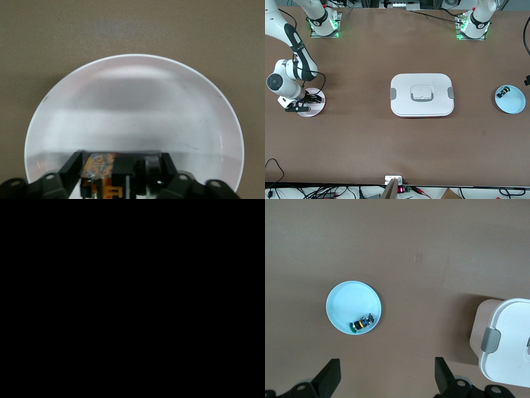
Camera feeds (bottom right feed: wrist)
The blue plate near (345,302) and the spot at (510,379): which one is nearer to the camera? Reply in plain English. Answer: Going with the spot at (510,379).
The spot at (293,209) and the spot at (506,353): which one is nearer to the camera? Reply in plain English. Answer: Going with the spot at (506,353).
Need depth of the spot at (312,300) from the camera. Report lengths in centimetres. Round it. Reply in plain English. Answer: Maybe 55 centimeters.
